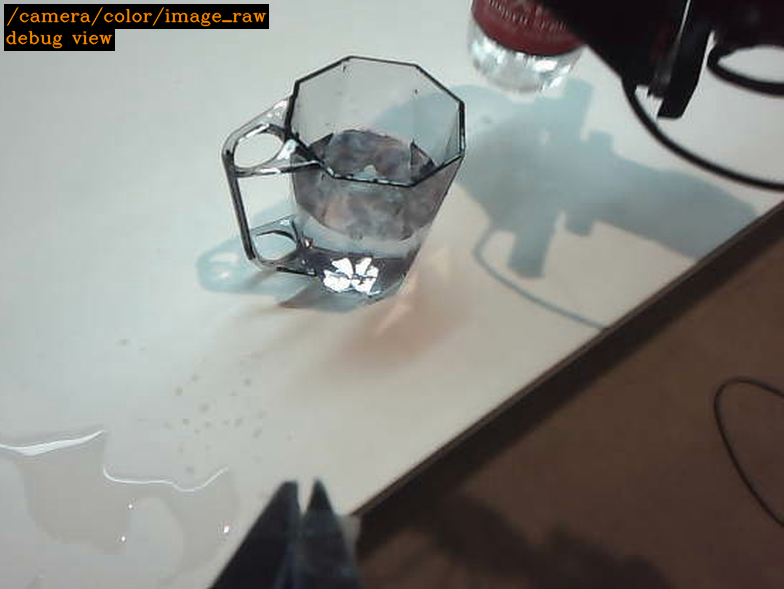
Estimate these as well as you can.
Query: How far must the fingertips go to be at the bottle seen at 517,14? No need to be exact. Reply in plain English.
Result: The straight-line distance between the gripper tips and the bottle seen at 517,14 is 11in.
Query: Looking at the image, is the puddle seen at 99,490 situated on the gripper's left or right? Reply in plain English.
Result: With respect to the fingers, the puddle seen at 99,490 is located on the left.
